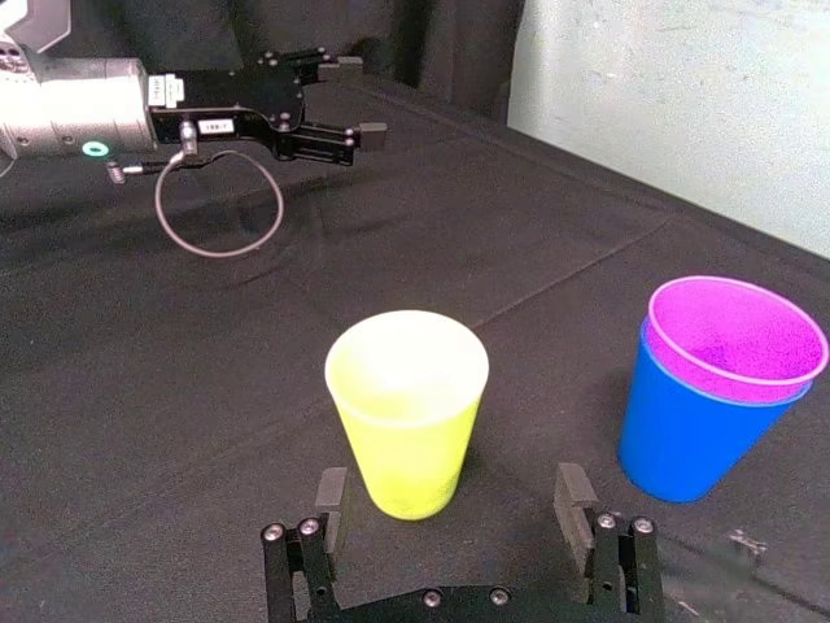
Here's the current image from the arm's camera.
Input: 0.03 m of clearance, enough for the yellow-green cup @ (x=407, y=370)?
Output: Nope
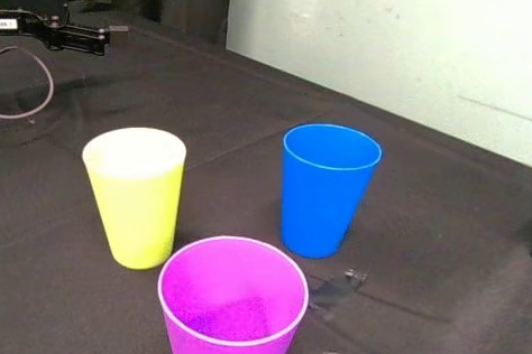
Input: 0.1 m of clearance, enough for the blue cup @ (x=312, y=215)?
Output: Yep
